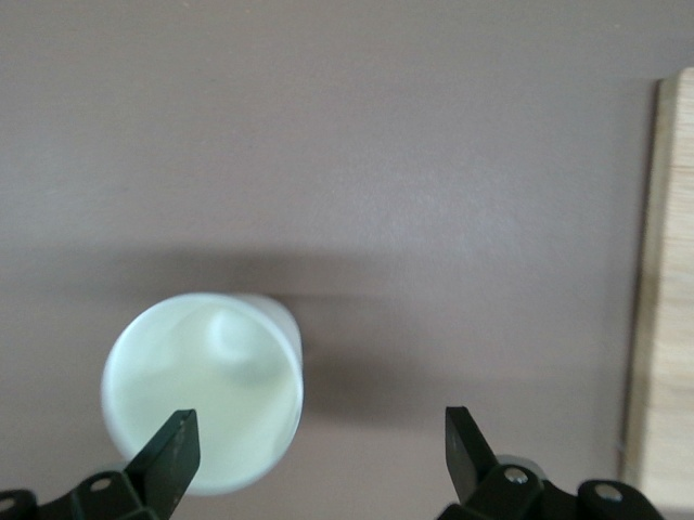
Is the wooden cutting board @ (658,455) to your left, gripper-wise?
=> no
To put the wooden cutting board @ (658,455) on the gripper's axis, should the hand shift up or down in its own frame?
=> down
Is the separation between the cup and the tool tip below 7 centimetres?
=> no
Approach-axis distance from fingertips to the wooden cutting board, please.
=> 5.5 centimetres
